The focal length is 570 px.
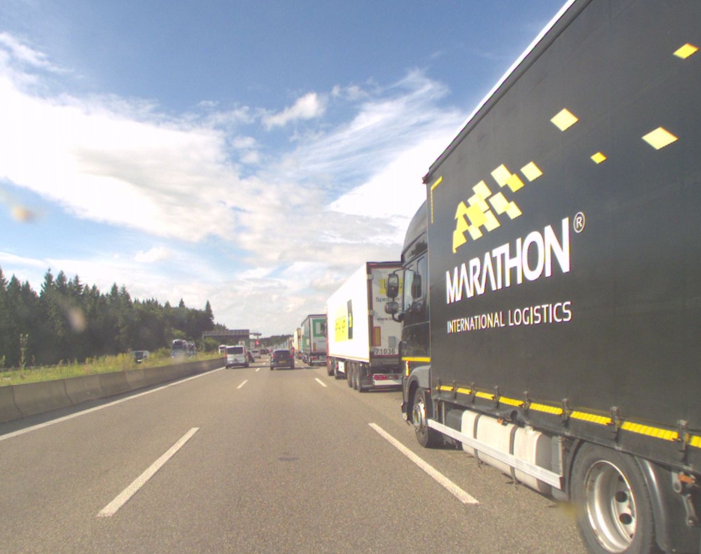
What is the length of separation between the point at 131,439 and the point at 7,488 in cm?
355

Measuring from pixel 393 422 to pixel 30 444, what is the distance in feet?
22.3

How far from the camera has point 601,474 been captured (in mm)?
4125

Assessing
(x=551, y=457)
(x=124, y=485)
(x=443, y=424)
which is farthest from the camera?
(x=443, y=424)

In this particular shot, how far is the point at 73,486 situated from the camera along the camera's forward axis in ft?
19.3

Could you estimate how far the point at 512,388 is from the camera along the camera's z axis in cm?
528

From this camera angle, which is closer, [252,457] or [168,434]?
[252,457]

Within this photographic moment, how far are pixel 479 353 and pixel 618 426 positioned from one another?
2.20m

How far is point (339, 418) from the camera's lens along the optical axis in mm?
12060

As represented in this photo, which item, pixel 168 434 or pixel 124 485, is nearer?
pixel 124 485

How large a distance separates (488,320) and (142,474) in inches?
175

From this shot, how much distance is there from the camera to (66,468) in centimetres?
697

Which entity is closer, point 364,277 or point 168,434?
point 168,434

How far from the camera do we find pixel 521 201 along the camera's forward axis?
207 inches

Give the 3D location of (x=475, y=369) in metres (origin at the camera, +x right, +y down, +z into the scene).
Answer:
(1.29, 0.99, 6.22)

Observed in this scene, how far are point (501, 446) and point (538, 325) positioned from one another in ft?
4.90

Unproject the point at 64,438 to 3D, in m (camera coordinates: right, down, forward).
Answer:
(-5.19, 2.87, 9.55)

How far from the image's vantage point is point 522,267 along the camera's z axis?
521 cm

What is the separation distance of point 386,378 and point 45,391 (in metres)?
9.82

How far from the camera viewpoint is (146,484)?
6.00 metres

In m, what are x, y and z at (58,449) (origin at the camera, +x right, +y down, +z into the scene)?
(-4.66, 2.69, 8.35)

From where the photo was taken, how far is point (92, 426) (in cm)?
1095

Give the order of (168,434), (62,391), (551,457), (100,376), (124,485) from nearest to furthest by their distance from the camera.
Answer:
(551,457) < (124,485) < (168,434) < (62,391) < (100,376)
